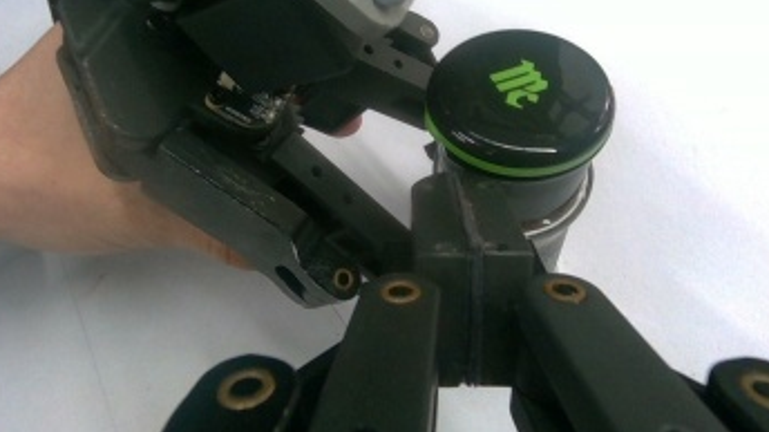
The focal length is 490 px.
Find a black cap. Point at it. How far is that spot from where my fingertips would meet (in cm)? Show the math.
Where the fingertips would meet: at (446, 213), depth ~ 11.2 cm
Black cap: at (519, 99), depth ~ 10.3 cm
Forward = object depth - fingertip depth = 10.3 - 11.2 = -0.9 cm
Right of the fingertips ~ 1.5 cm
Down from the fingertips ~ -2.5 cm
Straight-line distance = sqrt(forward**2 + right**2 + down**2) = sqrt((-0.9)**2 + 1.5**2 + (-2.5)**2) = 3.1 cm
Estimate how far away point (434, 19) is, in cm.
28.2
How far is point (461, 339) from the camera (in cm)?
9.5
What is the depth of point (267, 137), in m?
0.09
